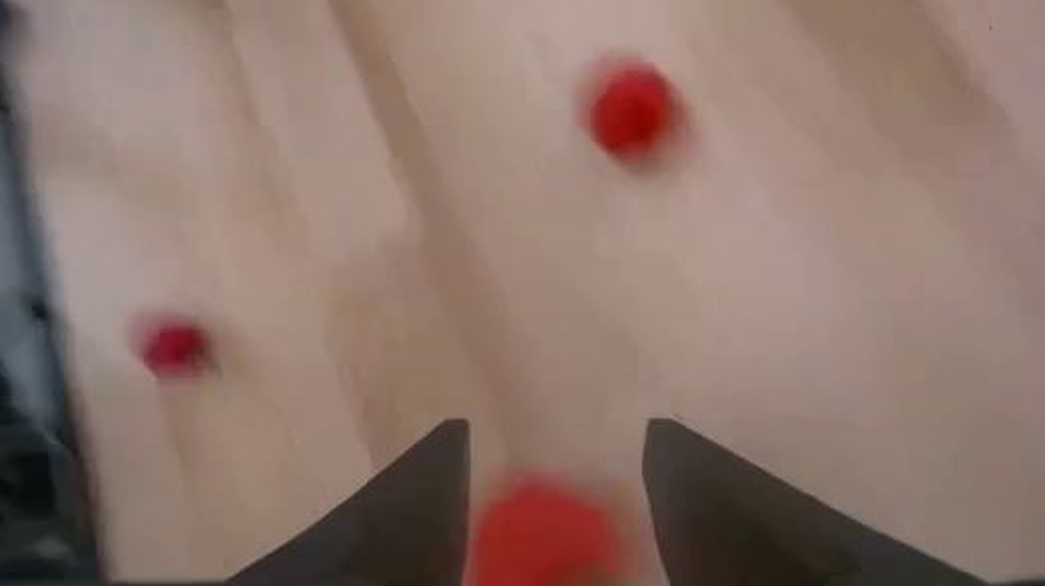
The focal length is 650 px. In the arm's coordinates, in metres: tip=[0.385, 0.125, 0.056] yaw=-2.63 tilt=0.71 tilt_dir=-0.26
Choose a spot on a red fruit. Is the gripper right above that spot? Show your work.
Red fruit: at (547, 543)
Spot straight below the gripper: (681, 427)
Gap right in the image ~ -0.036 m
Gap up in the image ~ -0.032 m
Image right, in the arm's axes = (cos(yaw), sin(yaw)) = (cos(-2.63), sin(-2.63)) = (-0.872, -0.490)
Image up, in the arm's axes = (-sin(yaw), cos(yaw)) = (0.490, -0.872)
Move = gap right * image right + gap up * image up = -0.036 * (-0.872, -0.490) + (-0.032) * (0.490, -0.872) = (0.016, 0.046) m
New position = tip + move = (0.385, 0.125) + (0.016, 0.046) = (0.401, 0.171) m
Distance to move = sqrt(0.016**2 + 0.046**2) = 0.049 m
Lined up (within 0.02 m)? 0.049 >= 0.02, so no
